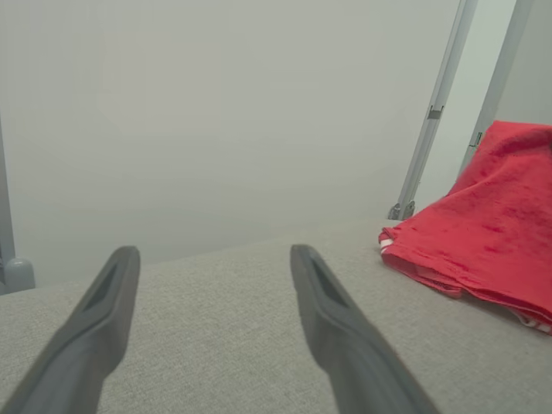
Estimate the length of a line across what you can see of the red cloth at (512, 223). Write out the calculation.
Physical size ≈ 17.8 cm
Edge pixels: (483, 298), (551, 126)
Size in pixels = √((551 − 483)² + (298 − 126)²) = 185 px
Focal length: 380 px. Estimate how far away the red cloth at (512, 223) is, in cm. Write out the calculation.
Distance = focal length × physical size ÷ size in pixels = 380 × 17.8 ÷ 185 = 36.6 cm
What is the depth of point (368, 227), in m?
0.54
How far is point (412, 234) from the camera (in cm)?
41.2
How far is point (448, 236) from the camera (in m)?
0.39
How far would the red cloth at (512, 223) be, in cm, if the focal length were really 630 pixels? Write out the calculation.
Distance = focal length × physical size ÷ size in pixels = 630 × 17.8 ÷ 185 = 60.6 cm
